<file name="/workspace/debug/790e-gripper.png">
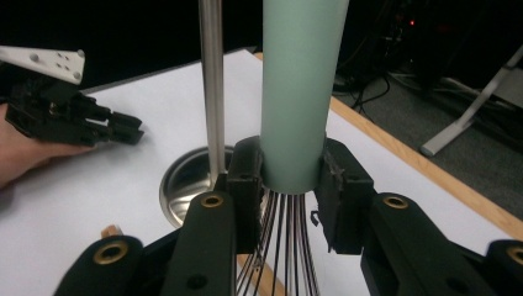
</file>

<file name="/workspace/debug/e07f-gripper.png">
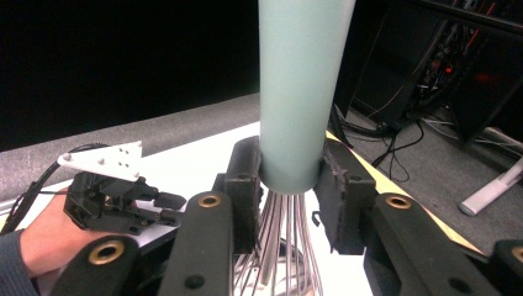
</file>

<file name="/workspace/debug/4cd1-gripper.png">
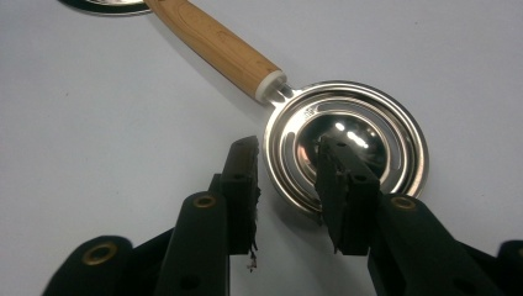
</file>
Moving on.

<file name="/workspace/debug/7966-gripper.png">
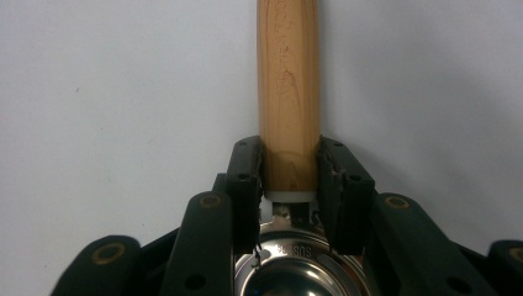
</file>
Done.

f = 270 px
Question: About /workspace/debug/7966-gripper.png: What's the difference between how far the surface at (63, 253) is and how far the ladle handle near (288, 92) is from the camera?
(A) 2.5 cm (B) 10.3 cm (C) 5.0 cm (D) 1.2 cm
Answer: C

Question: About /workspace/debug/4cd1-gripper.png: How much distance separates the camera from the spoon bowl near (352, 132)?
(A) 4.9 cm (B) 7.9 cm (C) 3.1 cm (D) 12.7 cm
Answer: D

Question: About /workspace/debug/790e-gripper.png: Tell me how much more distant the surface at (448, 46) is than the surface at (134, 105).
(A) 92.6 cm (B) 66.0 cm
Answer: A

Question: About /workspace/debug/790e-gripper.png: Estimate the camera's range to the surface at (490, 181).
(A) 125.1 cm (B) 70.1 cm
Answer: A

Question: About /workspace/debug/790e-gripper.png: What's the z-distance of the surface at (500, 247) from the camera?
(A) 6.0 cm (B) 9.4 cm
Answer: A

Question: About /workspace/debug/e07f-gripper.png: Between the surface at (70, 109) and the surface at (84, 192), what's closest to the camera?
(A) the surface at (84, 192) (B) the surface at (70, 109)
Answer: A

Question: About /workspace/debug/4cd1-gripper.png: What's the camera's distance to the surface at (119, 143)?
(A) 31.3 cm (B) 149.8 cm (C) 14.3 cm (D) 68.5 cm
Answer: C

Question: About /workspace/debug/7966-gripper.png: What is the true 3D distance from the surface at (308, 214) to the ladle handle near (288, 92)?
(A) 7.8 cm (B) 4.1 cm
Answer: B

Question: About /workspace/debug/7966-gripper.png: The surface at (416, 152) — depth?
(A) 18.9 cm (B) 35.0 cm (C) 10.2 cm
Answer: C

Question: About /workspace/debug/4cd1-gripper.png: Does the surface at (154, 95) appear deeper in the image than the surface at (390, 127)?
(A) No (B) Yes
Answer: B

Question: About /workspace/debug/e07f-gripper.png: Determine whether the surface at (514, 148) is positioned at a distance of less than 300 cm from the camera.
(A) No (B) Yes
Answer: B

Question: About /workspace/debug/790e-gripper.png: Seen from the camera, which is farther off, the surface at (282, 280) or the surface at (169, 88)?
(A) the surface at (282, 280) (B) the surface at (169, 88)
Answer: B

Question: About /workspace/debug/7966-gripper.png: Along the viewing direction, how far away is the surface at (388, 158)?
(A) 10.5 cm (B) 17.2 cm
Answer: A

